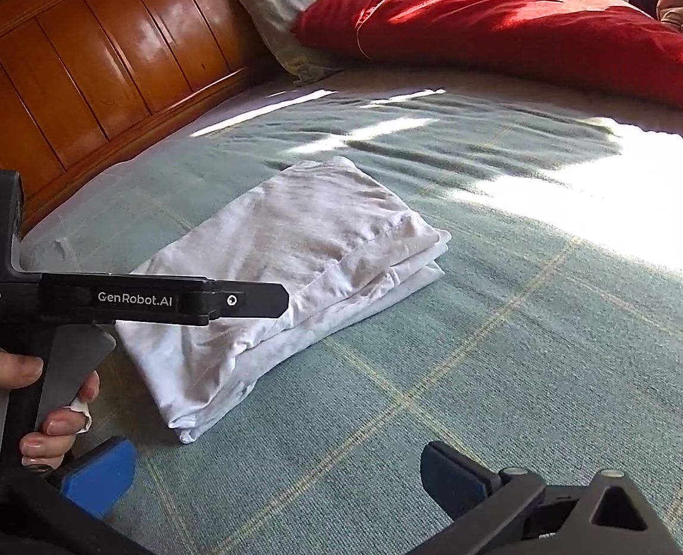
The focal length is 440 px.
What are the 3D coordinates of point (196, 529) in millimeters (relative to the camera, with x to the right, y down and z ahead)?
(-76, 135, 205)

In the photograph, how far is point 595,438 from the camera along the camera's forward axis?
0.626 ft

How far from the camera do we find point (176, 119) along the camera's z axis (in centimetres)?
99.2

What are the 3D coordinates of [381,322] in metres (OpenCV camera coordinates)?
(0.026, 0.029, 0.295)

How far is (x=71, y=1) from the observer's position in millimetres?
760

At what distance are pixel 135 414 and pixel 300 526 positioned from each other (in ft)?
0.522

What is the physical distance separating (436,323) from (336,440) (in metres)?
0.101

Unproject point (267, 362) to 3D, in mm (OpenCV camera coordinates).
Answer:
(-45, 52, 269)

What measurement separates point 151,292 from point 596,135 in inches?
19.67

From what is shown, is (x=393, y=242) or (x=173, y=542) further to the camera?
(x=393, y=242)

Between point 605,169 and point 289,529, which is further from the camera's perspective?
point 605,169

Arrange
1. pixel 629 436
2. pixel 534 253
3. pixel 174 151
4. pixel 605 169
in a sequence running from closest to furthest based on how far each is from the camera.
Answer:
pixel 629 436
pixel 534 253
pixel 605 169
pixel 174 151

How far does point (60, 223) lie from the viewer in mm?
713

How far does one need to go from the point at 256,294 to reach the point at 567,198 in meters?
0.296

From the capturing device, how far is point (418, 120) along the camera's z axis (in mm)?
579

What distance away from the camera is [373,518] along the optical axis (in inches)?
7.49

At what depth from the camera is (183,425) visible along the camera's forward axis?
246 mm

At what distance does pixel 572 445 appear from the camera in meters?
0.192

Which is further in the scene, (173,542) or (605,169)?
(605,169)

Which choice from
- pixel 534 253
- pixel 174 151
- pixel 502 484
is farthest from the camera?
pixel 174 151

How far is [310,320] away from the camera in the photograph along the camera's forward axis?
0.292 metres

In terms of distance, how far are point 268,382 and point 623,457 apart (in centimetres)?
21.5

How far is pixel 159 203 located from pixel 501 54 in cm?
57.9
